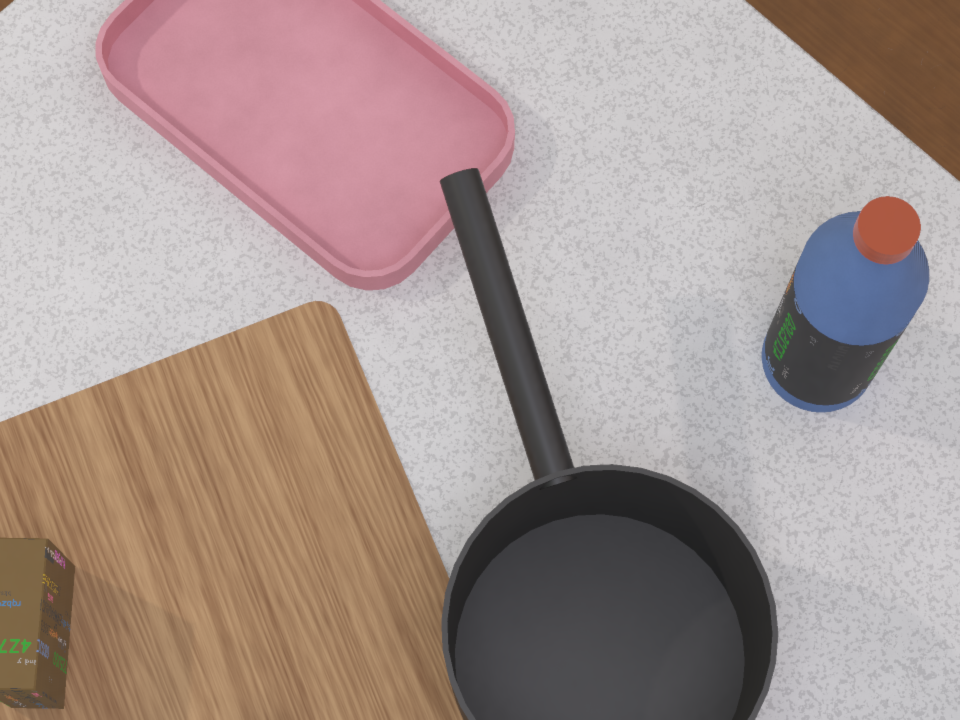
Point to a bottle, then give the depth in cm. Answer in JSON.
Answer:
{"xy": [846, 305], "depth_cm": 97.6}

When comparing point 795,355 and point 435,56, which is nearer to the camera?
point 795,355

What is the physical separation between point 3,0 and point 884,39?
0.89m

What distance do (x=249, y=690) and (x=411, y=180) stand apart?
313mm

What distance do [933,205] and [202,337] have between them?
1.434 ft

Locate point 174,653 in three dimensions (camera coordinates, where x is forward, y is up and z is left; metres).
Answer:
(1.082, -0.162, 0.168)

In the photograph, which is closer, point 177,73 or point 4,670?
point 4,670

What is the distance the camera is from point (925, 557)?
3.605 ft

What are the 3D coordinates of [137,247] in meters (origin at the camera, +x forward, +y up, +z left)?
(1.156, 0.066, 0.202)

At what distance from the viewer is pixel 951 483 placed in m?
1.11

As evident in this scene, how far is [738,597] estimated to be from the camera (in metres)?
1.06

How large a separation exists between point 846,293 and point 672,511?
163 mm

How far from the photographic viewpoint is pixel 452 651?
1.04m

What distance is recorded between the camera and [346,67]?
1.19m

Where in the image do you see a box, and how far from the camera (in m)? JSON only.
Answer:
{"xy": [34, 622], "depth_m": 1.014}

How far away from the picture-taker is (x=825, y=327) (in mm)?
998

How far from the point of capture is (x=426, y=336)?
3.736ft

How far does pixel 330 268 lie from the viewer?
113.9 cm

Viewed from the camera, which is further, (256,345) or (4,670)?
(256,345)
